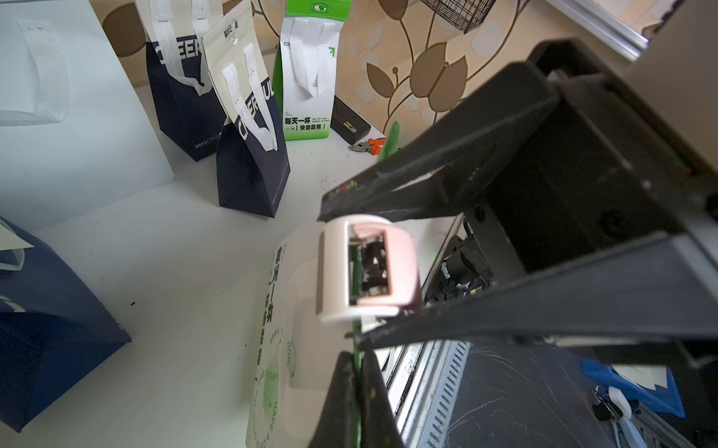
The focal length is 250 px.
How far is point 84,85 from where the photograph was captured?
311 millimetres

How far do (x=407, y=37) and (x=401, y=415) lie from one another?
0.77 m

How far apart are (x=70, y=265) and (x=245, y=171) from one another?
25.1 cm

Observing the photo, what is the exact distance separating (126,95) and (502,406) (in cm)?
74.3

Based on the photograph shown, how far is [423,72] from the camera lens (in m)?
0.67

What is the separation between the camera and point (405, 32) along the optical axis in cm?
63.9

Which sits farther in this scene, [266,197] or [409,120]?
[409,120]

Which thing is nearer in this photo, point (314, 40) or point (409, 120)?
point (314, 40)

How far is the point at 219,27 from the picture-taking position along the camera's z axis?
0.880 feet

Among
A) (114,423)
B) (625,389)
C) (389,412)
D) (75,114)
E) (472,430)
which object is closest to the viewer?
(389,412)

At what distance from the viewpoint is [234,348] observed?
34.9 centimetres

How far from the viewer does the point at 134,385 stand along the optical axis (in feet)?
0.97

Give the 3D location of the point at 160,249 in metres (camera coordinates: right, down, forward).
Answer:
(-0.300, 0.037, 0.379)

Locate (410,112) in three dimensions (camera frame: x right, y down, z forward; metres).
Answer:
(0.155, -0.307, 0.742)

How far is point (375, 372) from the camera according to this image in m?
0.08

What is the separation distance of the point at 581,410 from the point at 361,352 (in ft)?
2.20

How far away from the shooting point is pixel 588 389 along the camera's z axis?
1.726 feet
